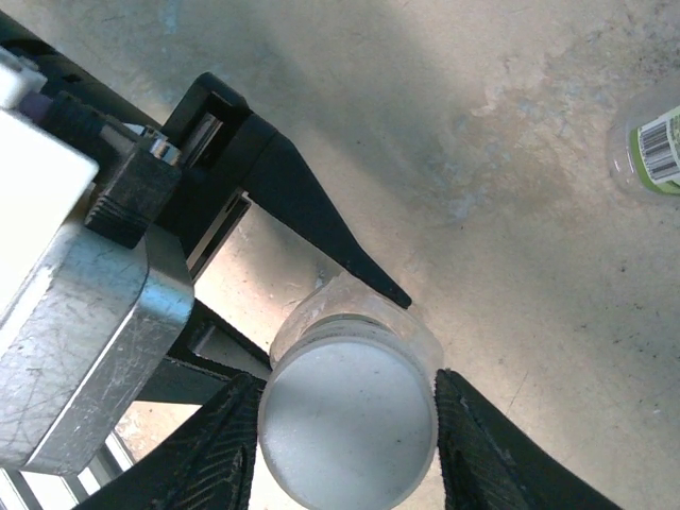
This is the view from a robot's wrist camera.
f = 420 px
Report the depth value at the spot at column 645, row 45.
9.8 in

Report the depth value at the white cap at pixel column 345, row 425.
3.6 in

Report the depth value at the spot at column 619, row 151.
9.2 in

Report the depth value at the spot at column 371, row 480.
3.5 in

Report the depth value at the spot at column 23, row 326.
2.4 in

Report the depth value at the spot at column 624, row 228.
9.7 in

